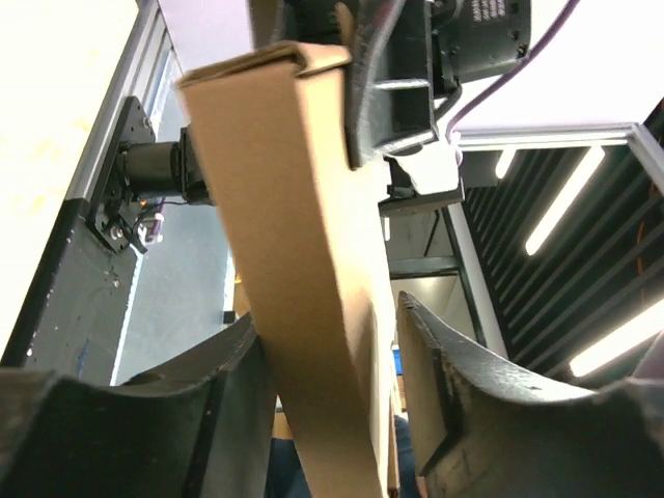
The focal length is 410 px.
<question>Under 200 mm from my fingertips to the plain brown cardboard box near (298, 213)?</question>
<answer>yes</answer>
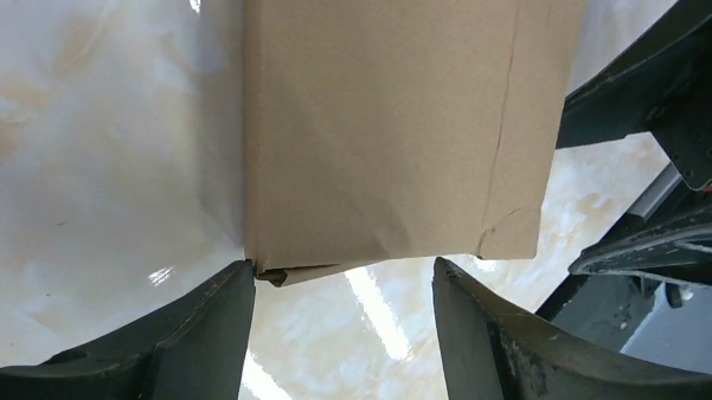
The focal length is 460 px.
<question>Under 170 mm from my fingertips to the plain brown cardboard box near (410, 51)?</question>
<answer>yes</answer>
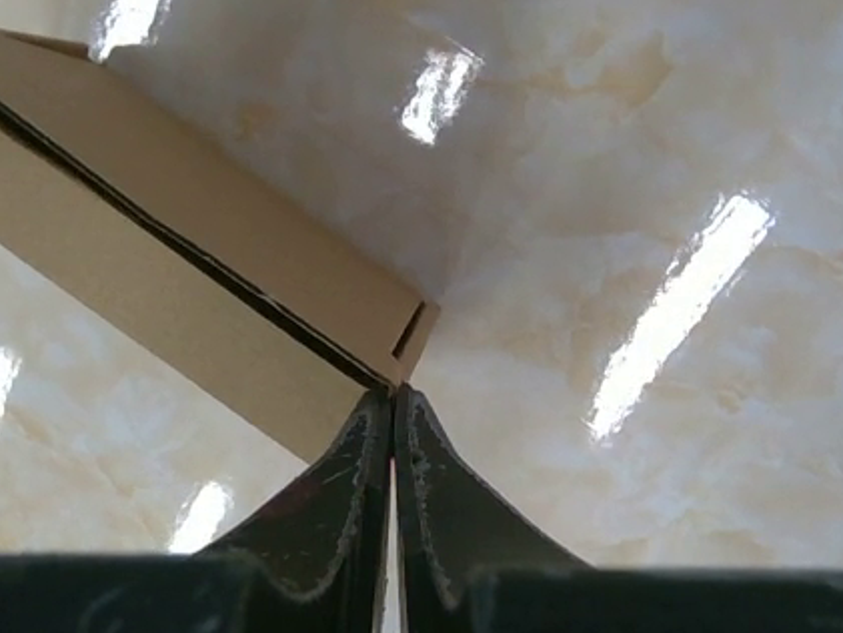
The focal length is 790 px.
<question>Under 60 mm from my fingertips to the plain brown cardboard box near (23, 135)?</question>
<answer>no</answer>
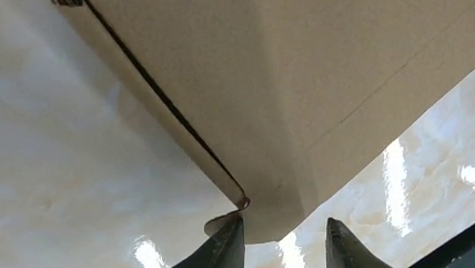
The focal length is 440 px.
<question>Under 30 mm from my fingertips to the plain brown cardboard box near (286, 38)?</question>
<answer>no</answer>
